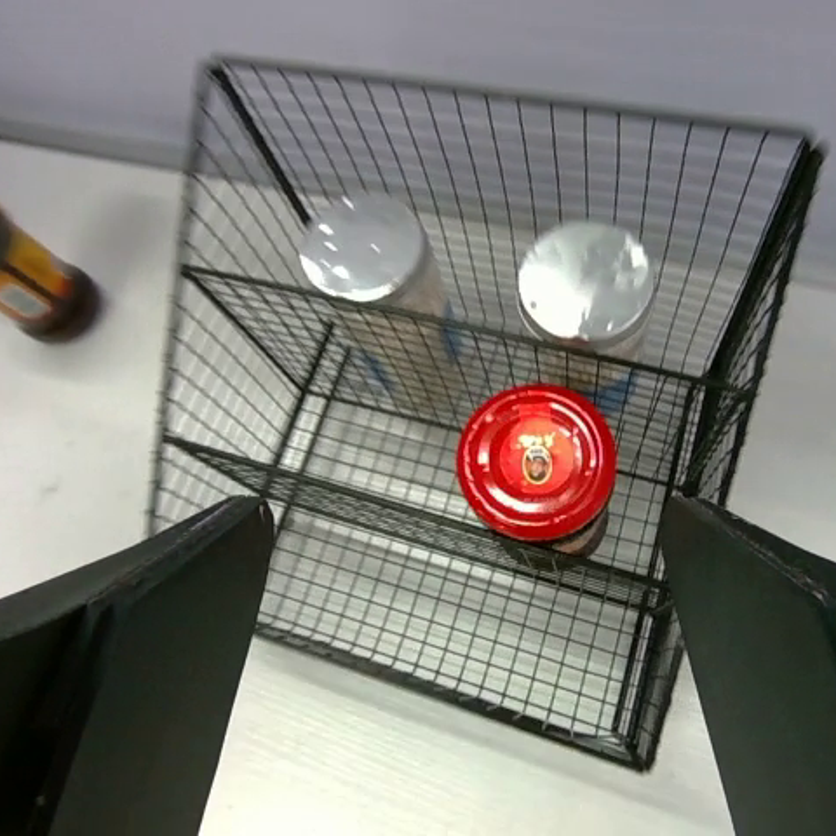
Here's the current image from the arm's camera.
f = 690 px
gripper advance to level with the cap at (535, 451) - 9.1 cm.
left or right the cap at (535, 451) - Right.
